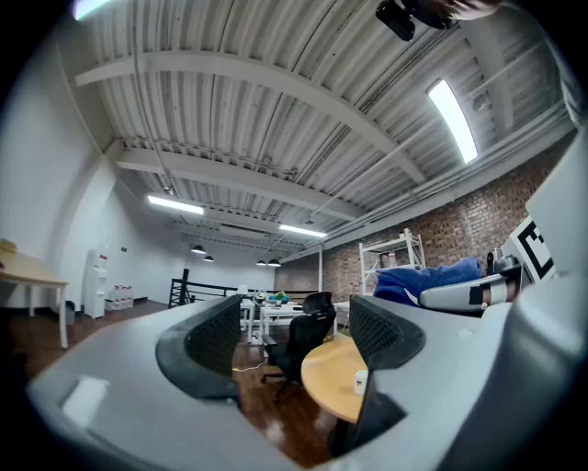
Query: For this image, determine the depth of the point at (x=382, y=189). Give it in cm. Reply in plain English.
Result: 245 cm or so.
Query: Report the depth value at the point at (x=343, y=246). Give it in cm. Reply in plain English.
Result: The depth is 394 cm.
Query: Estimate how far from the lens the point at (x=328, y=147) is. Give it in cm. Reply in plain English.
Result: The camera is 174 cm from the point at (x=328, y=147).
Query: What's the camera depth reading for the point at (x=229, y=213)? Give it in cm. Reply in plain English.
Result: It's 360 cm away.
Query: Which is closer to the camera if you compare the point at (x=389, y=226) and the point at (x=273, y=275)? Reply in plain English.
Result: The point at (x=389, y=226) sits closer.
